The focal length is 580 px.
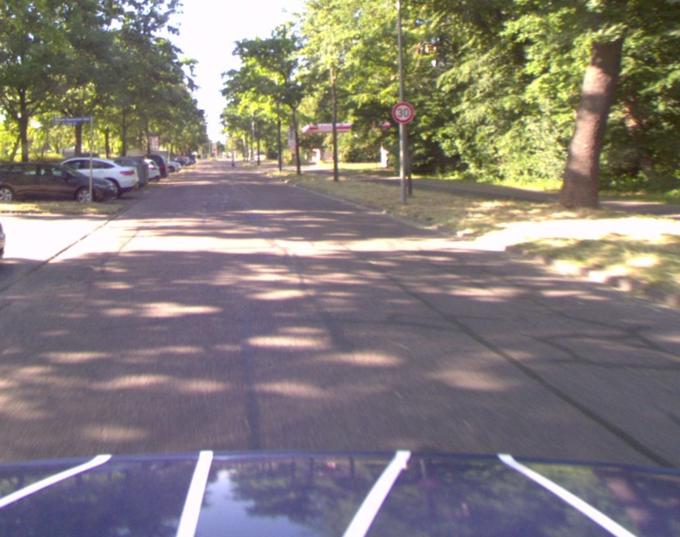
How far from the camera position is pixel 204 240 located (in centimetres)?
1133

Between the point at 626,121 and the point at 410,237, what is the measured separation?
1104cm

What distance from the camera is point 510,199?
1904cm

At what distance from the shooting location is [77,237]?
1178 centimetres

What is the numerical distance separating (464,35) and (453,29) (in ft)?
11.3

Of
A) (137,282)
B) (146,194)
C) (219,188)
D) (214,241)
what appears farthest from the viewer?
(219,188)

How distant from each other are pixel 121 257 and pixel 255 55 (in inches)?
1377

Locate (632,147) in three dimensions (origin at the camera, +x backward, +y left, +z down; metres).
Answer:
(-19.85, -8.61, -3.86)

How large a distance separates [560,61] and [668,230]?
908 centimetres

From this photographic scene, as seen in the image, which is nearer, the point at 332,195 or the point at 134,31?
the point at 332,195

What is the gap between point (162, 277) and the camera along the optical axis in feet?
26.6

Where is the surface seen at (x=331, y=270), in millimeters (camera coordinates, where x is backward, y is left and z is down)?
(-8775, 194, 15)

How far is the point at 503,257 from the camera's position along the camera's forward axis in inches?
413

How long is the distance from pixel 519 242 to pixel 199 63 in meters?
41.1

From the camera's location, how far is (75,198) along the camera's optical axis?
1768 cm

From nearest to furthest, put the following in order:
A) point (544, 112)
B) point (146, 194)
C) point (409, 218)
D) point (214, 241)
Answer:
point (214, 241) < point (409, 218) < point (544, 112) < point (146, 194)

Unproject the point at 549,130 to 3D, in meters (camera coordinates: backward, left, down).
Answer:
(-23.28, -7.47, -5.22)

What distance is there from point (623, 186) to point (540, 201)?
12.5ft

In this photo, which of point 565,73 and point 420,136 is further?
point 420,136

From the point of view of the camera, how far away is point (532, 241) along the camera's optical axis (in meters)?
11.1

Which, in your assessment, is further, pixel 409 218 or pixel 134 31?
pixel 134 31

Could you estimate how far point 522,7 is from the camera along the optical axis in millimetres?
21409

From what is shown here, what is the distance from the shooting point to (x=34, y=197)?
17.4m
